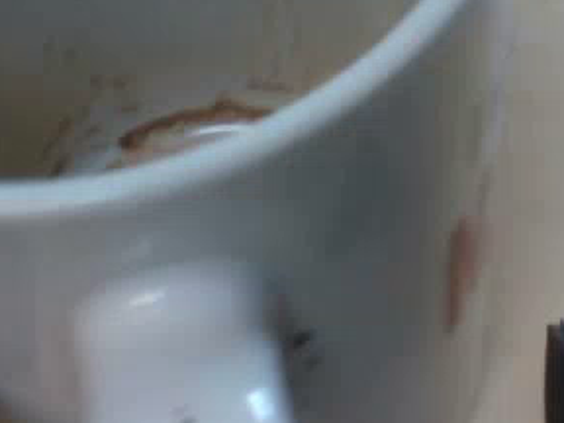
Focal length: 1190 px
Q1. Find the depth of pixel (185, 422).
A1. ~93 mm.

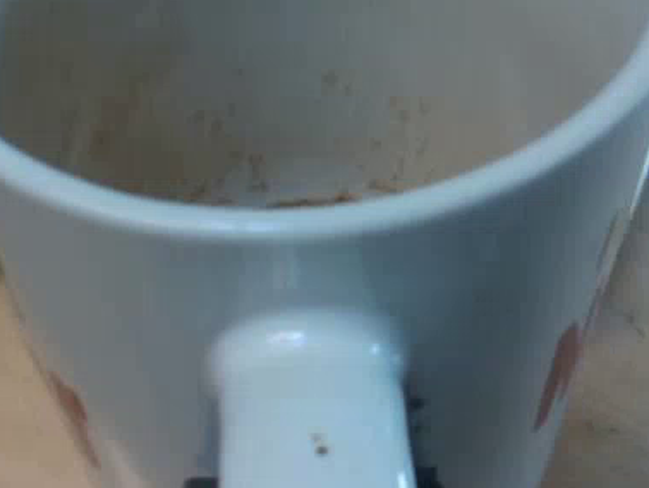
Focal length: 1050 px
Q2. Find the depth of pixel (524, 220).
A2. ~95 mm.

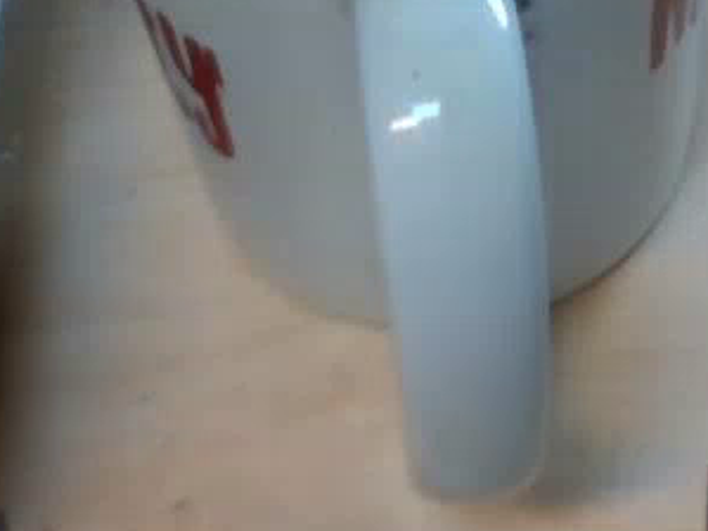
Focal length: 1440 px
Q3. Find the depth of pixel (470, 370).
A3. ~149 mm.

